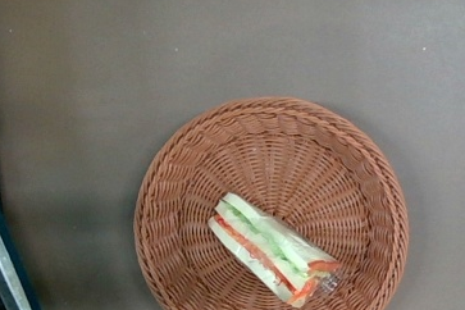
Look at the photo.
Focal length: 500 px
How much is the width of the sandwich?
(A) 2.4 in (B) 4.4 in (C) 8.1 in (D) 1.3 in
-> A
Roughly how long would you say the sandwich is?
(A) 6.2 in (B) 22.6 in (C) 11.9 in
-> A
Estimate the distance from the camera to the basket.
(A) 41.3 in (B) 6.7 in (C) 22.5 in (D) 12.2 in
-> C
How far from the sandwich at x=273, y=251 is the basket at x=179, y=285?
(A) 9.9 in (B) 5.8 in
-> B
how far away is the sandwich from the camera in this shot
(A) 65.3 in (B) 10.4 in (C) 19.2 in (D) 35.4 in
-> C
